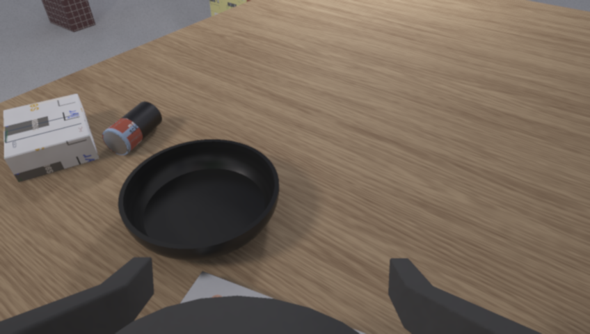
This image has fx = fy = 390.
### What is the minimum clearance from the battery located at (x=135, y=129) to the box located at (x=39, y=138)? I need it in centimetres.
approx. 0.8 centimetres

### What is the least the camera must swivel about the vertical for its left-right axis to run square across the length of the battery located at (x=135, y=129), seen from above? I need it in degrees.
approx. 20 degrees

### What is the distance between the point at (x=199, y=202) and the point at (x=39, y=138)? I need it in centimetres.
approx. 14.6 centimetres

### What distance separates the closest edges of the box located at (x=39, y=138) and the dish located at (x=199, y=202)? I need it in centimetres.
approx. 6.3 centimetres

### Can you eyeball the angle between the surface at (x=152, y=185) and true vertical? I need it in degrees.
approx. 35 degrees

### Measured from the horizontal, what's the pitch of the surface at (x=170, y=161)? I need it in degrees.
approx. 74 degrees

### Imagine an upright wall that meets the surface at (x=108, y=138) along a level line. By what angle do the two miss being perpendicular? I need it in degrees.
approx. 90 degrees

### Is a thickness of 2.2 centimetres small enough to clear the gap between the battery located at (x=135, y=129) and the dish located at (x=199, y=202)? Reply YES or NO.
YES

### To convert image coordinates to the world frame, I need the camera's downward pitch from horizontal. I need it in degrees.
approx. 40 degrees

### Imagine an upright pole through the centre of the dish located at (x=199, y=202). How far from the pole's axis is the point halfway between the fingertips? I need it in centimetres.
approx. 12.8 centimetres

